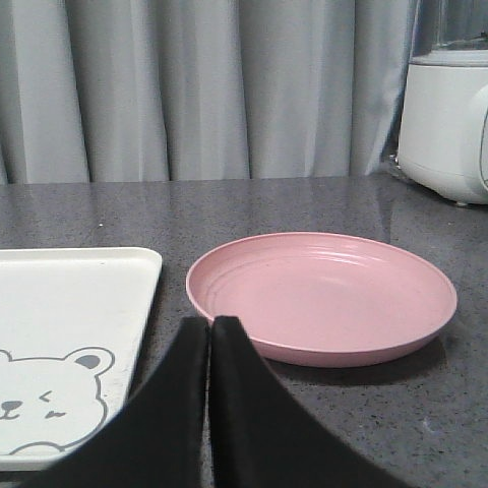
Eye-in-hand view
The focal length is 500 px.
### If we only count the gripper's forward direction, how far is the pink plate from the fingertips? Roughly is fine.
~25 centimeters

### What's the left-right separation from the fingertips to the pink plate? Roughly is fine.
10 centimeters to the right

